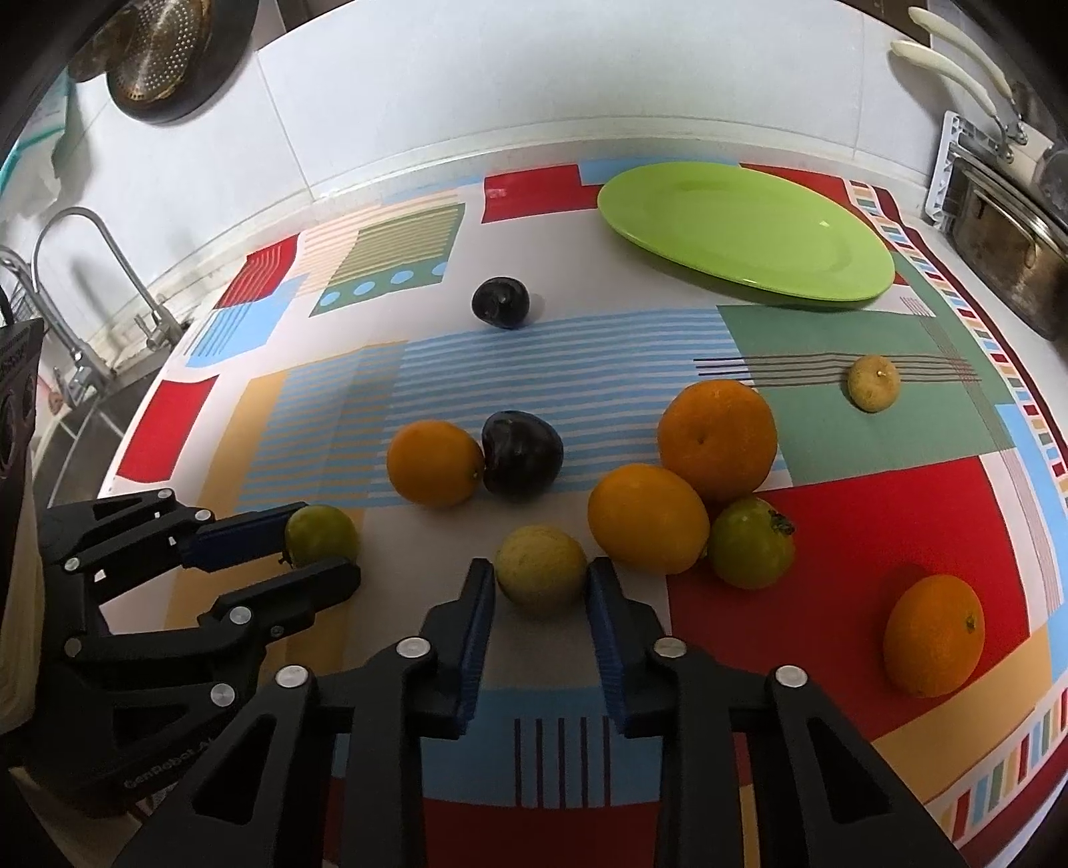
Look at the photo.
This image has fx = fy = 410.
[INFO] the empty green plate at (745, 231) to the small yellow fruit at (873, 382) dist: 6.4 inches
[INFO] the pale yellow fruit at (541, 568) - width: 1.1 inches
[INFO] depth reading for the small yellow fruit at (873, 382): 5.1 inches
